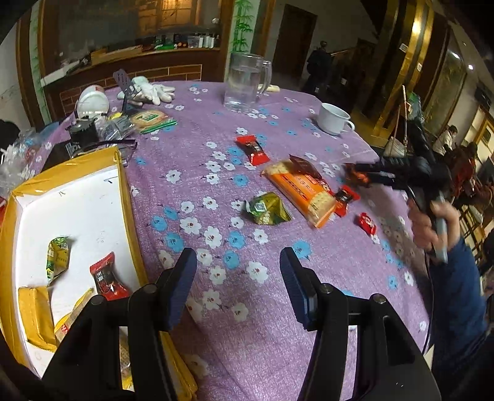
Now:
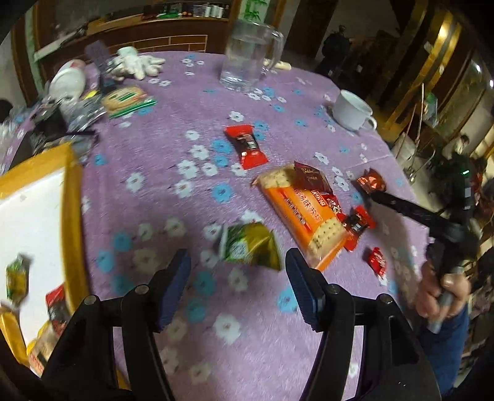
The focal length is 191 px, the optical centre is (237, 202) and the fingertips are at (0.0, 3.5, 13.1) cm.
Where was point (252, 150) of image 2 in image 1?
[258, 152]
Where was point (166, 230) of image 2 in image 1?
[203, 205]
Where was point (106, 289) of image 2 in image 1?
[162, 243]
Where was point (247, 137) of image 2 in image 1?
[253, 143]
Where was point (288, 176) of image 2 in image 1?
[287, 166]
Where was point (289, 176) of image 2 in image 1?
[287, 166]
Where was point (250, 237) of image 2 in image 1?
[266, 199]
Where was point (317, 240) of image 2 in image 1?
[314, 205]
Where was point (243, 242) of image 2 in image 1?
[262, 202]
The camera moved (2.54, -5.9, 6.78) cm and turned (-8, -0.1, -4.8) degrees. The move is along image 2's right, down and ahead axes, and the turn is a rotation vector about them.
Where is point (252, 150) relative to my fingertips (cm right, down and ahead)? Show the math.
Match in image 1: (258, 152)
Lens distortion: small
With the camera's turn undone = (258, 152) rotated by (8, 0.1, 4.8) degrees = (265, 124)
Disparity in y = 124 - 150 = -26 px
Pixels from centre = 124 - 202 = -78 px
Depth = (focal length · move down - pixels from centre · move ahead) / disparity = (191 · (-5.9) - (-78) · 6.78) / (-26) = (-1126.9 - (-528.84)) / (-26) = -598.06 / (-26) = 23.0 cm
Right of the camera = (x - centre x) · depth / focal length = (252 - 237) · 23.0 / 191 = 1.8 cm
Down from the camera = (y - centre y) · depth / focal length = (150 - 202) · 23.0 / 191 = -6.3 cm
From the fingertips = (right, down, depth) - fingertips = (1.8, -6.3, 23.0) - (0.0, 3.5, 13.1) = (1.8, -9.8, 9.9) cm
Would closing now pinch that exact spot? no
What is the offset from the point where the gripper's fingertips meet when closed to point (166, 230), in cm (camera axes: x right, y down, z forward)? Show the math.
Match in image 1: (203, 205)
Lens distortion: small
With the camera's turn undone = (203, 205) rotated by (8, 0.1, 4.8) degrees = (204, 175)
Disparity in y = 175 - 230 = -55 px
Pixels from centre = 175 - 202 = -27 px
Depth = (focal length · move down - pixels from centre · move ahead) / disparity = (191 · (-5.9) - (-27) · 6.78) / (-55) = (-1126.9 - (-183.06)) / (-55) = -943.84 / (-55) = 17.2 cm
Right of the camera ≈ -6.8 cm
Down from the camera ≈ 2.7 cm
From the fingertips = (right, down, depth) - fingertips = (-6.8, 2.7, 17.2) - (0.0, 3.5, 13.1) = (-6.8, -0.8, 4.1) cm
Would closing now pinch that exact spot? no
